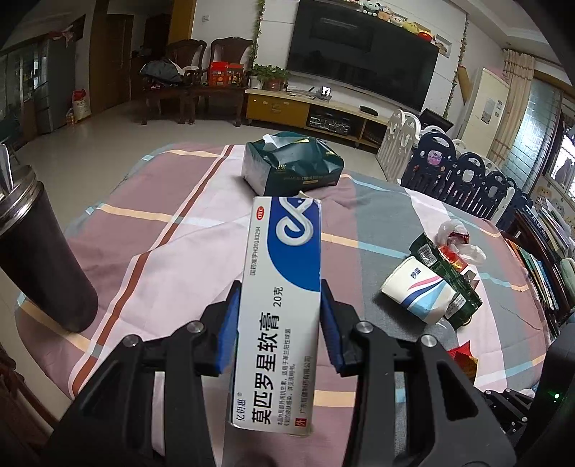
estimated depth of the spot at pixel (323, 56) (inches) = 71.2
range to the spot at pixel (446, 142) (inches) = 44.0
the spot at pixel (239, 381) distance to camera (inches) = 3.1
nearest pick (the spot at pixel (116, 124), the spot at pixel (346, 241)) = spot at pixel (346, 241)
